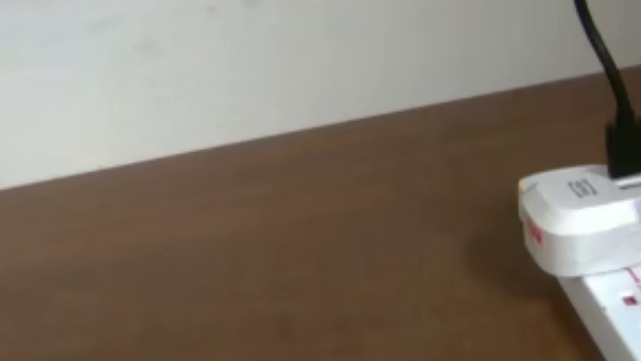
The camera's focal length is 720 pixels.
Between pixel (x=323, y=203) and pixel (x=265, y=76), the nearer to the camera turns out to be pixel (x=323, y=203).
Of pixel (x=210, y=23) and pixel (x=415, y=275), nearest the camera position is pixel (x=415, y=275).
Pixel (x=423, y=41) has a depth from the camera of 0.61 m.
